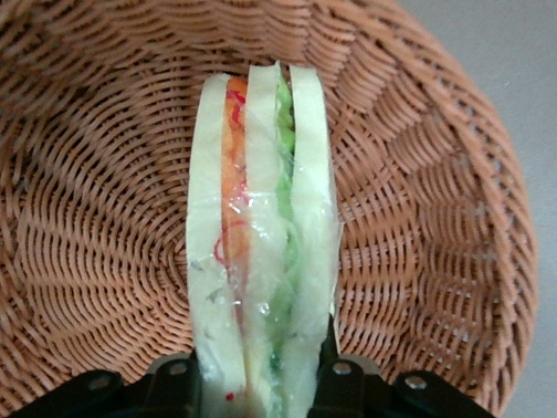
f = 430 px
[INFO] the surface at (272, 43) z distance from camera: 7.3 inches
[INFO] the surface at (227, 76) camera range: 6.4 inches
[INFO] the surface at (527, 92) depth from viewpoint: 8.1 inches
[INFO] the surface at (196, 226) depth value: 5.2 inches
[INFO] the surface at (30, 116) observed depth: 8.4 inches
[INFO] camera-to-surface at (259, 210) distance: 5.2 inches
